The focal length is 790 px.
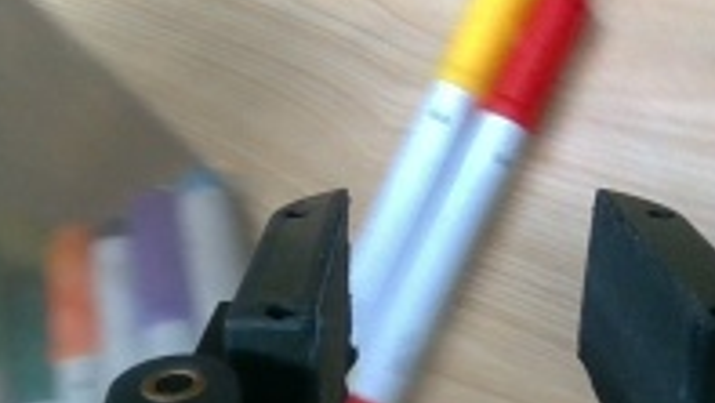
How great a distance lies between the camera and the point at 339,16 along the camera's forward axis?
0.875ft

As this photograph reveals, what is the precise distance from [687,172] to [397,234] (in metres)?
0.076

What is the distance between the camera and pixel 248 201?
0.832ft

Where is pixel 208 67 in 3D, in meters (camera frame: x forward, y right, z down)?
(0.283, -0.052, -0.047)

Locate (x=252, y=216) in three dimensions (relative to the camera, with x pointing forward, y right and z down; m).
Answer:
(0.251, -0.033, 0.005)

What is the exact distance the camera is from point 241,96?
27.2 centimetres

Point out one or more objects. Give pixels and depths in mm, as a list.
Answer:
- yellow-capped marker [444, 117]: 216 mm
- red-capped marker [477, 201]: 204 mm

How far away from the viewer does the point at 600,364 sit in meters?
0.102

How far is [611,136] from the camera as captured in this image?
0.686 ft

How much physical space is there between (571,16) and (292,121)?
0.094 metres

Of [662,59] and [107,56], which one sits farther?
[107,56]

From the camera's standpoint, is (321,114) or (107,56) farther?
(107,56)

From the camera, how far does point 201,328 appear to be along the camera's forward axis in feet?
0.722

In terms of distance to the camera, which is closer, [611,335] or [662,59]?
[611,335]

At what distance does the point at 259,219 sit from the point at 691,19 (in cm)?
13.8

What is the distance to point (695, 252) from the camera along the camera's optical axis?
0.084 meters

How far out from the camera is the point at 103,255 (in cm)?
24.4

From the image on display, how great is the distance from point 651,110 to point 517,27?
0.044 metres
